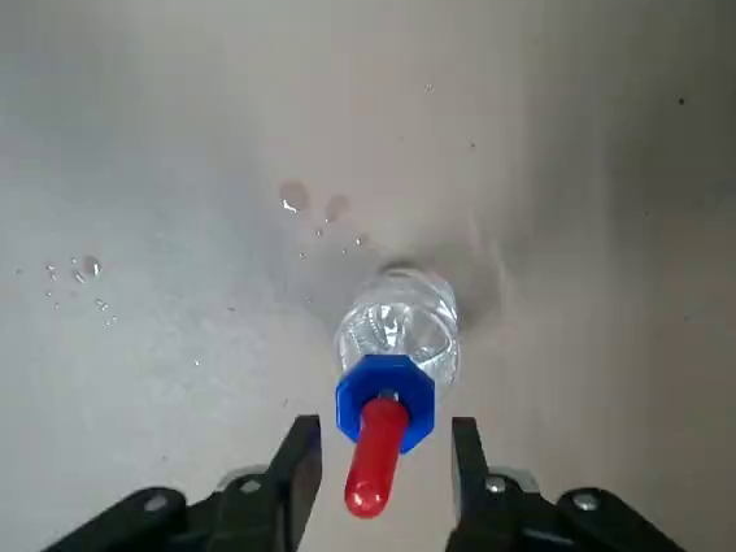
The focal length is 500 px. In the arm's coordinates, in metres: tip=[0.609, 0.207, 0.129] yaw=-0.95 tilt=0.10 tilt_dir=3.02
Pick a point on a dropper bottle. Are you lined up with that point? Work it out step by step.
Dropper bottle: pixel (395, 353)
Spot straight below the gripper: (388, 439)
Error right in the picture: about -0.001 m
Error up in the picture: about 0.014 m
Picture right, in the arm's axes = (cos(yaw), sin(yaw)) = (cos(-0.95), sin(-0.95)) = (0.582, -0.813)
Picture up, in the arm's axes = (-sin(yaw), cos(yaw)) = (0.813, 0.582)
Move = error right * picture right + error up * picture up = -0.001 * (0.582, -0.813) + 0.014 * (0.813, 0.582) = (0.011, 0.009) m
Goal = tip + move = (0.609, 0.207) + (0.011, 0.009) = (0.620, 0.216) m
Length of the move = sqrt(0.011^2 + 0.009^2) = 0.014 m
Lined up (within 0.02 m)? 0.014 < 0.02, so yes
